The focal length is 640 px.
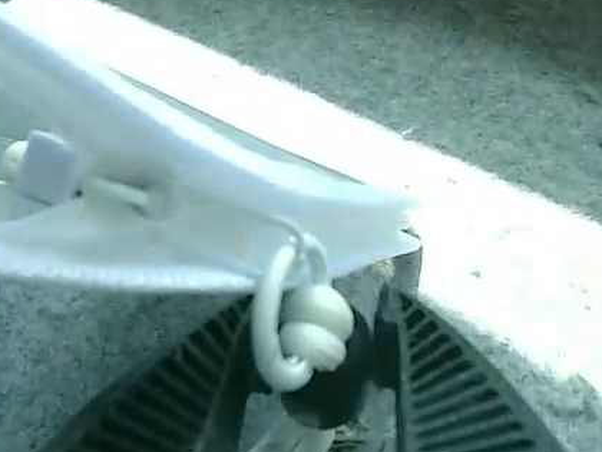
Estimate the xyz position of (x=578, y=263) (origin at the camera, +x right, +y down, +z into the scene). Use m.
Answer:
(0.113, 0.015, 0.263)

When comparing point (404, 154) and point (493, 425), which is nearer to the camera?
point (493, 425)

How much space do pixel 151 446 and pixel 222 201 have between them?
0.131 ft

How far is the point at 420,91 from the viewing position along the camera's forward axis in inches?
13.19

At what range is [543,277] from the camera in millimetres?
261

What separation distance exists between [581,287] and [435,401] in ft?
0.599

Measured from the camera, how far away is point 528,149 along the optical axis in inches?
11.93

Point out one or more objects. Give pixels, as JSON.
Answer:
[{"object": "pouch", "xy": [62, 148]}]

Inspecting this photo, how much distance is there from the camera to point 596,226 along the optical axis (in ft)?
0.896

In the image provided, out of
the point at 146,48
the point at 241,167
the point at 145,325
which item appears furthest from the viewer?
the point at 146,48

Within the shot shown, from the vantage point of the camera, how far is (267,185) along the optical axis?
113mm

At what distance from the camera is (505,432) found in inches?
3.56

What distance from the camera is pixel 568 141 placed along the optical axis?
0.304m

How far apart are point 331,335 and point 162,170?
4.2 cm

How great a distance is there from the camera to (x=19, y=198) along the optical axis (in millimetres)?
152

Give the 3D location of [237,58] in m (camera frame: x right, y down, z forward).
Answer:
(-0.036, -0.096, 0.364)

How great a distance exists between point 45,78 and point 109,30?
319 millimetres

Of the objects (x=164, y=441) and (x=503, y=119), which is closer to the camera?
(x=164, y=441)
